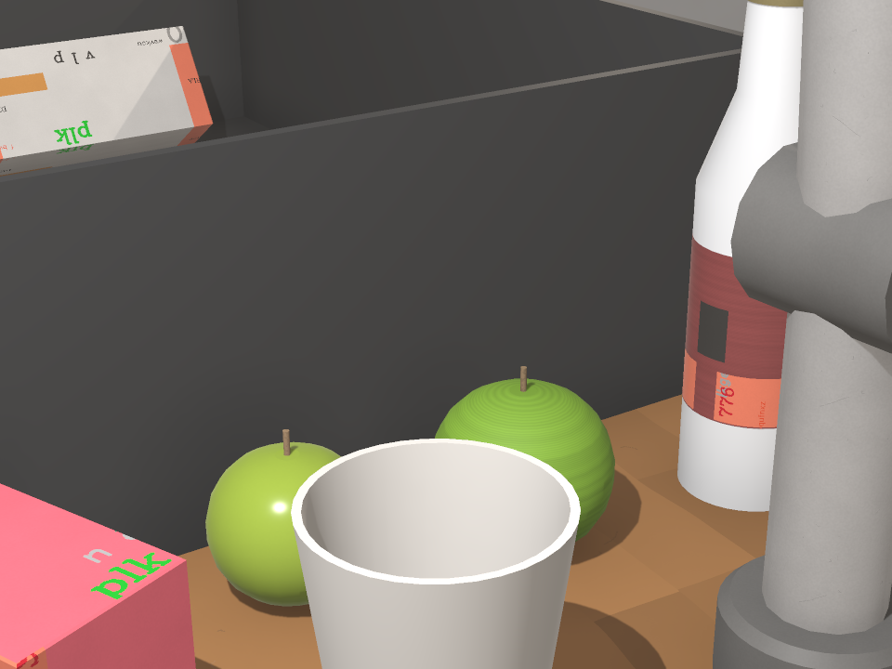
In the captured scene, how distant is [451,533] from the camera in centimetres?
49.7

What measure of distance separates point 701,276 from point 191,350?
21.1cm

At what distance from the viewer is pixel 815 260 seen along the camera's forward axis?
0.453 m

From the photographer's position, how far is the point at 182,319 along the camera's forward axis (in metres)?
0.582

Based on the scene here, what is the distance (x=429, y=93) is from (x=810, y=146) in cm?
55.8

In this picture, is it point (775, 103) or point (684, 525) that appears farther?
point (684, 525)

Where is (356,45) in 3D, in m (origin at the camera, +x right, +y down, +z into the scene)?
(-0.063, -0.203, 1.052)

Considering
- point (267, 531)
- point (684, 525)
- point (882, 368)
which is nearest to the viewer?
point (882, 368)

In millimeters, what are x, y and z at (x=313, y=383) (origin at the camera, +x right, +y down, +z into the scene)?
(-55, 20, 626)

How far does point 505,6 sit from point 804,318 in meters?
0.468

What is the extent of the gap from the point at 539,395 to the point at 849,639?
157 millimetres

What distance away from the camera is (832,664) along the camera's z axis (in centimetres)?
49.3

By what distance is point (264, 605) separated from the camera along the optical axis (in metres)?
0.584

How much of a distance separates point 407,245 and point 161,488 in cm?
14.2

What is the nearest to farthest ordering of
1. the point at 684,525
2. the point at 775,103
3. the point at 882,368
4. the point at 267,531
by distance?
1. the point at 882,368
2. the point at 267,531
3. the point at 775,103
4. the point at 684,525

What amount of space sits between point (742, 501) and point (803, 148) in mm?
232

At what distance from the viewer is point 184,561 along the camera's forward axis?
468 mm

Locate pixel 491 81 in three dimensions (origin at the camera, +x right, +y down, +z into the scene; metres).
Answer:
(0.028, -0.155, 0.922)

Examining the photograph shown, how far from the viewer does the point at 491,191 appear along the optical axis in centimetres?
64.5

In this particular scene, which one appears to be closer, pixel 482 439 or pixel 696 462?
pixel 482 439

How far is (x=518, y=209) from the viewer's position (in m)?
0.656

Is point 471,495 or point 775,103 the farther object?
point 775,103

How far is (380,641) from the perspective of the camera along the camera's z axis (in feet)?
1.400
